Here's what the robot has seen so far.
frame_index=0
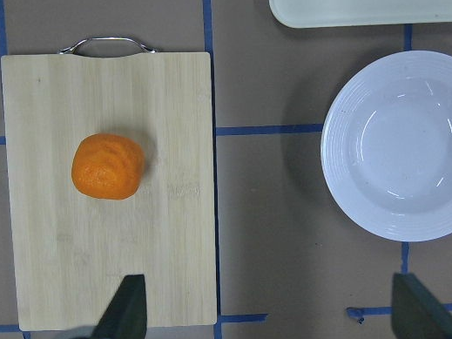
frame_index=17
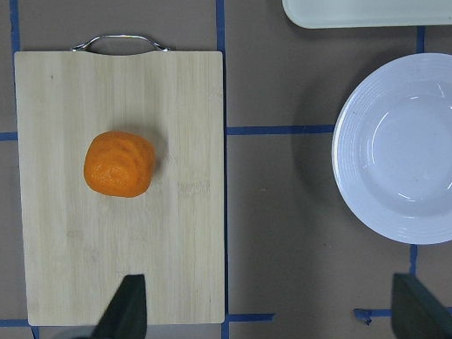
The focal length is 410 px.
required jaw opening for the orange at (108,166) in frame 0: 75 millimeters
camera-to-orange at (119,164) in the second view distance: 426 millimeters
